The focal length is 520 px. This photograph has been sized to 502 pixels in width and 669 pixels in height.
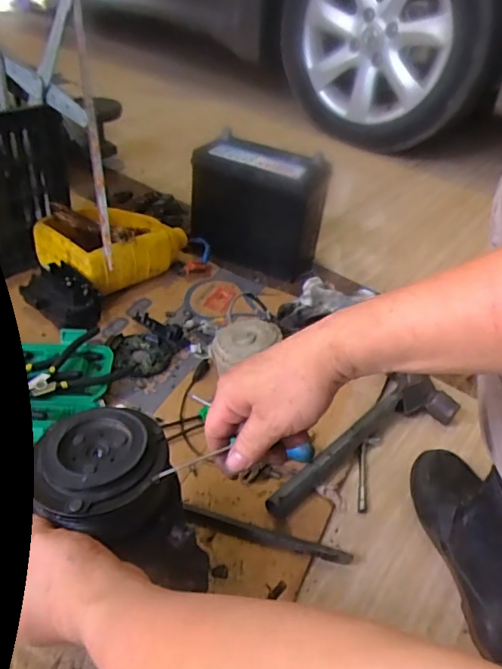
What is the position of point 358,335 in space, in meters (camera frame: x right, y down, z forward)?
(0.072, 0.000, 0.349)

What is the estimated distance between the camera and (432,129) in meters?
1.55

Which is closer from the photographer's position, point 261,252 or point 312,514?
point 312,514

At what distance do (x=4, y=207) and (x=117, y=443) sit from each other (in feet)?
1.95

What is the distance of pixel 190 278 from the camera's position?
0.94m

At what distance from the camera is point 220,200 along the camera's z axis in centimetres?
95.1

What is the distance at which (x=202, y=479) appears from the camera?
632 millimetres

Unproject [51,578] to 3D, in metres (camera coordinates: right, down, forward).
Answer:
(-0.117, 0.144, 0.309)

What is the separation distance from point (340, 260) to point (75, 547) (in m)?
0.88

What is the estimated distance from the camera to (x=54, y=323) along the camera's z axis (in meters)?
0.78

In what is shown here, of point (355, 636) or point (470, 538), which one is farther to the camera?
point (470, 538)

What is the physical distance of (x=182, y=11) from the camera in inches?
70.37

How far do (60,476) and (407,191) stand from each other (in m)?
1.28

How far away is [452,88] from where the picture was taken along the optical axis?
149.3 cm

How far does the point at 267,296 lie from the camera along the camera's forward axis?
3.075ft

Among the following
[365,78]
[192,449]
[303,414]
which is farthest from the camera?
[365,78]

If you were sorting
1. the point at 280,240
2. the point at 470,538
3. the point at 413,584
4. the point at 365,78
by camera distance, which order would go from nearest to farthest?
the point at 470,538, the point at 413,584, the point at 280,240, the point at 365,78

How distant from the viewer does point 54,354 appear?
2.375 feet

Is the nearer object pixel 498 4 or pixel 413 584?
pixel 413 584

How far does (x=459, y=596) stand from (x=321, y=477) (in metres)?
0.19

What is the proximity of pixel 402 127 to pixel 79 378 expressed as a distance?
4.167ft

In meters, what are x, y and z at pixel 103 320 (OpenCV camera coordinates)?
(-0.234, -0.023, 0.831)

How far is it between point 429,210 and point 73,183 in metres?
0.92
